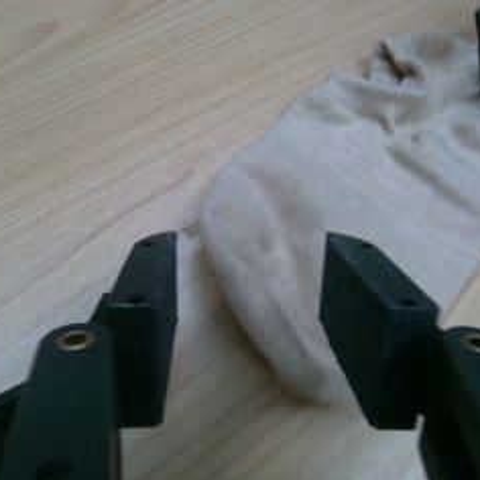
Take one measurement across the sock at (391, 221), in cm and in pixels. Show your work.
Real size ≈ 8.6 cm
Opposite edges: (287, 110), (458, 293)
Size in the image = √((458 − 287)² + (293 − 110)²) = 250 px
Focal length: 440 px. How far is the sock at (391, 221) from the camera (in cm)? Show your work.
Distance = focal length × real size / size in the image = 440 × 8.6 / 250 = 15.1 cm
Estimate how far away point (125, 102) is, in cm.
16.2
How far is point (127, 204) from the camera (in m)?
0.139
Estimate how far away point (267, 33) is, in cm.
19.2
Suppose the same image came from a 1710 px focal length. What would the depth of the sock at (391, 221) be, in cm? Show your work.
Distance = focal length × real size / size in the image = 1710 × 8.6 / 250 = 58.8 cm
